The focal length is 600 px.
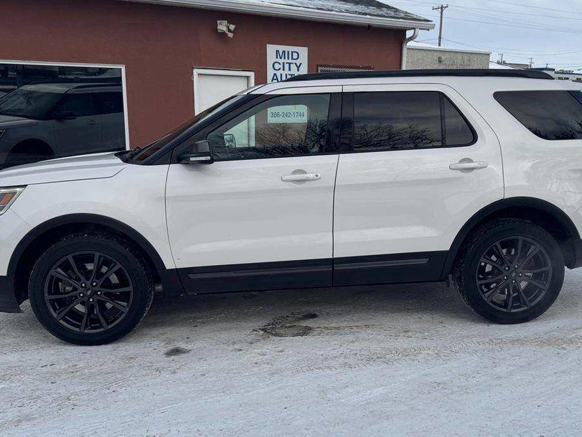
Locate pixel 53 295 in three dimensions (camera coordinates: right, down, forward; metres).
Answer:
(-1.69, 0.55, 4.40)

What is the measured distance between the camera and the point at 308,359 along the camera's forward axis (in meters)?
4.10

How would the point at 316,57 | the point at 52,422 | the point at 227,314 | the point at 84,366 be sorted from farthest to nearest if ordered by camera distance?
the point at 316,57 → the point at 227,314 → the point at 84,366 → the point at 52,422

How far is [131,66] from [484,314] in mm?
7326

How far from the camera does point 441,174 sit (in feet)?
14.3

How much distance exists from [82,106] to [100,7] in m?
1.52

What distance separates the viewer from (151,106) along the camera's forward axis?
10.1m

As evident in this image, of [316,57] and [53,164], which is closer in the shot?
[53,164]

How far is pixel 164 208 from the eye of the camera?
4.30 metres

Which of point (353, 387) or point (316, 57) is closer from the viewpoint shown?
point (353, 387)

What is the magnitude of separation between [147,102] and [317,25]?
12.1 ft

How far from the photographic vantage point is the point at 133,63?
9.76 m

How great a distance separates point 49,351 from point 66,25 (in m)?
6.17

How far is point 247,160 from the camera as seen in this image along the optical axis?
4339mm

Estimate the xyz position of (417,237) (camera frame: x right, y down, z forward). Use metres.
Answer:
(0.95, 0.14, 4.40)

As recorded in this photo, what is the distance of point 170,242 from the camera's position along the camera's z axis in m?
4.34

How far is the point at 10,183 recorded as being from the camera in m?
4.44

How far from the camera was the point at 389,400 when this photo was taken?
3.49m

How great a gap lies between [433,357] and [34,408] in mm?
2547

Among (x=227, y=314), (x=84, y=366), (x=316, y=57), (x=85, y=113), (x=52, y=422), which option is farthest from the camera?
(x=316, y=57)

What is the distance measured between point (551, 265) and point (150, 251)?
301cm

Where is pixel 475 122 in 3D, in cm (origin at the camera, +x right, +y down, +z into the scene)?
(141, -73, 447)

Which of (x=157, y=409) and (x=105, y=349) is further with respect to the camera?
(x=105, y=349)
